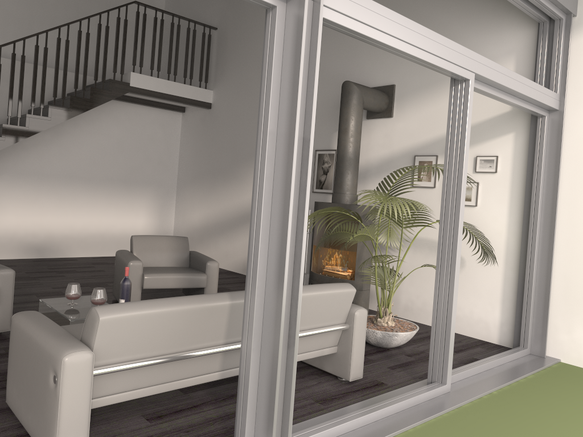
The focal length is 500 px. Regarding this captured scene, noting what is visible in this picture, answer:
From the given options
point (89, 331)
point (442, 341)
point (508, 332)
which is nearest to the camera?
point (89, 331)

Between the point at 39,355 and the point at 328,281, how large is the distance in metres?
3.57

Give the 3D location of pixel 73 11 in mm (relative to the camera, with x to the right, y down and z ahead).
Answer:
(-3917, -3372, 9050)

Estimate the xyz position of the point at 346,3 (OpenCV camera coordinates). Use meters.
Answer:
(0.28, -0.99, 2.54)

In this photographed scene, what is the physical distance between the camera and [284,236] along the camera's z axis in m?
2.32

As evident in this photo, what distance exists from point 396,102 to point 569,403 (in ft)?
11.7

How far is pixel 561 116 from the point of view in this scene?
4.46m

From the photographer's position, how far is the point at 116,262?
18.0 ft

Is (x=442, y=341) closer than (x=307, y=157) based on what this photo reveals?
No

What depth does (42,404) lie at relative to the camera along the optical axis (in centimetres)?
230

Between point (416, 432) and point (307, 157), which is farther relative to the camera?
point (416, 432)

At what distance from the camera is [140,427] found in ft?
8.79

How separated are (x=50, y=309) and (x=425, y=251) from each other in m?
3.71

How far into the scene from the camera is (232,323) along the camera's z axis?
2.83 metres

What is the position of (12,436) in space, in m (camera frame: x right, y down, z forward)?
(-1.38, 1.17, 2.49)

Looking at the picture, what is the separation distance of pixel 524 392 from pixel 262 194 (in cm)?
262

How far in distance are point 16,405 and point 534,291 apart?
4.11m

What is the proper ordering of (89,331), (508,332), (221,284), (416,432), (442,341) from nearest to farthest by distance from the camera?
(89,331)
(416,432)
(442,341)
(508,332)
(221,284)

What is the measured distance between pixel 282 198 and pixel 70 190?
6.87m

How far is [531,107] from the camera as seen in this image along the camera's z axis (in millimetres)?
4285

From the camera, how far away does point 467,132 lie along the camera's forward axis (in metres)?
3.44

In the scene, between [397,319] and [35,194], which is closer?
[397,319]

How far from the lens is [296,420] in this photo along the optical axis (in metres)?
2.90
